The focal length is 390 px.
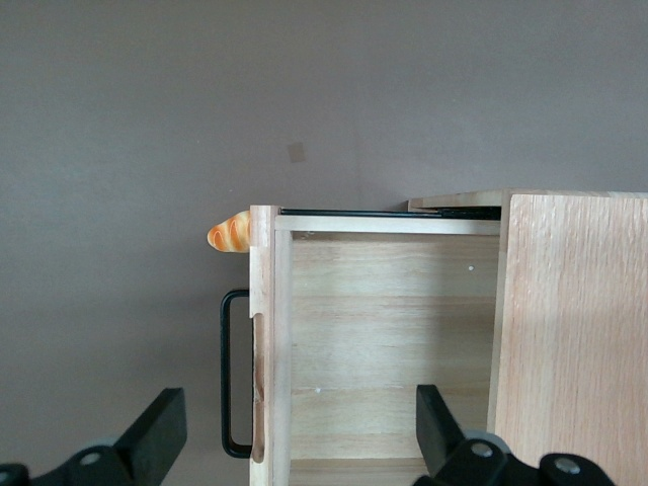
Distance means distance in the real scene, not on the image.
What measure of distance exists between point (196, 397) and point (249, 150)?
40.9 centimetres

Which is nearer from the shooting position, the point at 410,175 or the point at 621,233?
the point at 621,233

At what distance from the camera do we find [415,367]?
1.448 ft

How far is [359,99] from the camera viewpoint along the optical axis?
61.3cm

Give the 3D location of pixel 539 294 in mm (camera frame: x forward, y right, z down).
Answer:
(312, 169, 36)

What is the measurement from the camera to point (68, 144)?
597mm

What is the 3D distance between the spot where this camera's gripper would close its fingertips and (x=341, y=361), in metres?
0.284

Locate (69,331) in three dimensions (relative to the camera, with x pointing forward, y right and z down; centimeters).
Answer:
(62.2, -41.1, 13.2)

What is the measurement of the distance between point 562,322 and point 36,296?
2.341 ft

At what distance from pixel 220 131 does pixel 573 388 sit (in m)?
0.553

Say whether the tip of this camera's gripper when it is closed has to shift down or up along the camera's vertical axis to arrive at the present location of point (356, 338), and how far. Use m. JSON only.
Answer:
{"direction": "down", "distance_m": 0.047}

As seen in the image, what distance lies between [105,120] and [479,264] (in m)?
0.573

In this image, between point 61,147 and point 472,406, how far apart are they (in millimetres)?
681

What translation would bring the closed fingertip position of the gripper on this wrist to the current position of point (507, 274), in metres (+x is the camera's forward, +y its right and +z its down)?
(0.146, 0.155, -0.032)

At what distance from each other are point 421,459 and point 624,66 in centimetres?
67.2

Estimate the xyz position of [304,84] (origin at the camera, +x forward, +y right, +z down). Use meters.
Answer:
(0.606, -0.035, -0.255)

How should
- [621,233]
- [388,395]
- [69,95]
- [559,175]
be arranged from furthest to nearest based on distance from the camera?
[559,175], [69,95], [388,395], [621,233]

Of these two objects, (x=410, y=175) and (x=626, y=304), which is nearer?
(x=626, y=304)

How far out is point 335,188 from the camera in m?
0.624

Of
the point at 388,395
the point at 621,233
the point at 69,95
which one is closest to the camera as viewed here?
the point at 621,233

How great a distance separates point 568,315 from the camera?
0.316 m

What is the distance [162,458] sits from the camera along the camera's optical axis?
0.414ft

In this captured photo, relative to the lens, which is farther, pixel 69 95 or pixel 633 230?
pixel 69 95

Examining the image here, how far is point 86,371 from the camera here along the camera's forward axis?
0.629m

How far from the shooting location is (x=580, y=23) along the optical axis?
617mm

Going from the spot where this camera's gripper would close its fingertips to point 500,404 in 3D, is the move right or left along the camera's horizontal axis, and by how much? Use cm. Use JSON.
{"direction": "right", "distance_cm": 15.5}

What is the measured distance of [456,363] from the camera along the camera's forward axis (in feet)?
1.446
